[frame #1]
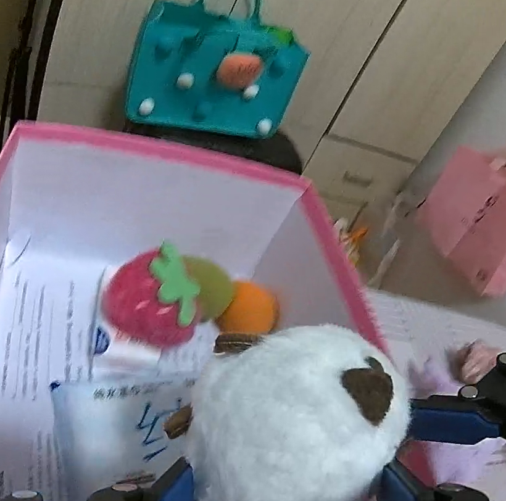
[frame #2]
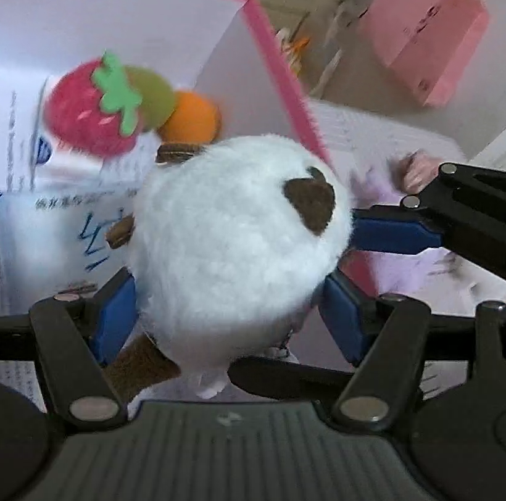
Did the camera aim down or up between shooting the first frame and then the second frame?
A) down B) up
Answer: A)
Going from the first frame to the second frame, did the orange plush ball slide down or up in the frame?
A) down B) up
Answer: B)
